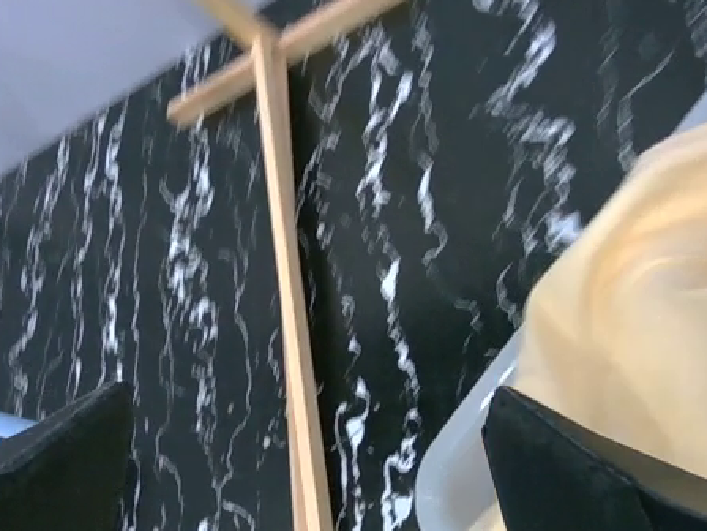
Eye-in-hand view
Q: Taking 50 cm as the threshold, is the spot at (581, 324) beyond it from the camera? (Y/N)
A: N
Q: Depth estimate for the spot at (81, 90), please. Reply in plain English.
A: Seen from the camera, the spot at (81, 90) lies at a depth of 73.5 cm.
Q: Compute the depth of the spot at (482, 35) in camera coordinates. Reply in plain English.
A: The camera's distance to the spot at (482, 35) comes out to 48.5 cm.
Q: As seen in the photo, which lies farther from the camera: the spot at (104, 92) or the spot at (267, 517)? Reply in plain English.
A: Of the pair the spot at (104, 92) and the spot at (267, 517), the one farther out is the spot at (104, 92).
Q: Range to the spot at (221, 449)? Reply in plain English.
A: Seen from the camera, the spot at (221, 449) lies at a depth of 48.6 cm.
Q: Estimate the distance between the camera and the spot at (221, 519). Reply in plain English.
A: From where the picture was taken, the spot at (221, 519) is about 46.3 cm away.
